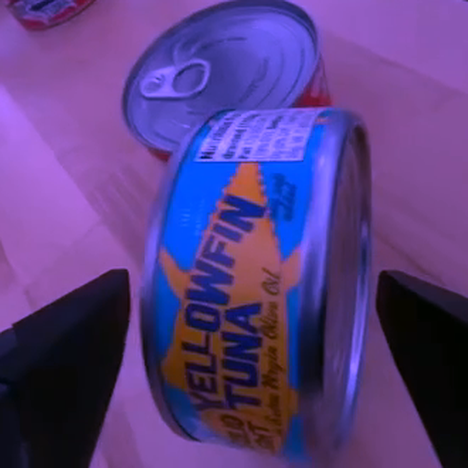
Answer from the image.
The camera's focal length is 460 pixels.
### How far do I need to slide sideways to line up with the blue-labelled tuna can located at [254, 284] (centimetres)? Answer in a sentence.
I'd say 0.3 centimetres to the left.

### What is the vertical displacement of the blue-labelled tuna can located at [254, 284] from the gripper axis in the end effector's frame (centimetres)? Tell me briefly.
Approximately 1.7 centimetres up.

